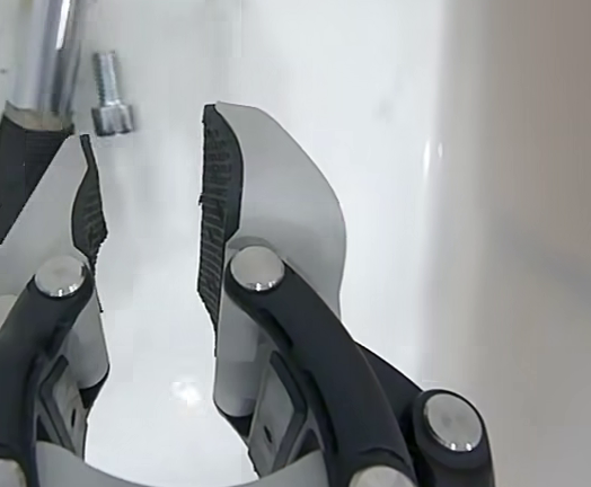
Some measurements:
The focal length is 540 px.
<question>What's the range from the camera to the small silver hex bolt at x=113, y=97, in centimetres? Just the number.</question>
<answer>13.6</answer>
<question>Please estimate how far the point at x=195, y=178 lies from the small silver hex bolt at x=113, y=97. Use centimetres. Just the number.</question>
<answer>3.4</answer>
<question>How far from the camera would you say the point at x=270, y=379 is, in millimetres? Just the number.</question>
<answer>83</answer>
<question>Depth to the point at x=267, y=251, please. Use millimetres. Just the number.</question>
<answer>85</answer>
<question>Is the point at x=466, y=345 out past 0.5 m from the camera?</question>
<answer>no</answer>
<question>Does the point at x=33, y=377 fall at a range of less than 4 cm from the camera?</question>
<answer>no</answer>
